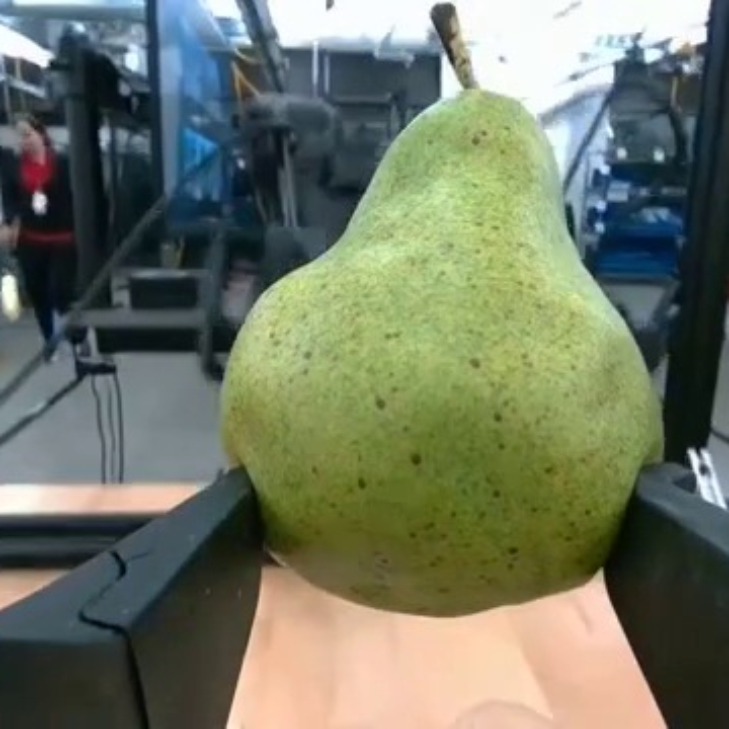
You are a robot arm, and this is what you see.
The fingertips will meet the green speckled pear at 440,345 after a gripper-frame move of 0.000 metres to the right, 0.028 metres up and 0.012 metres back.
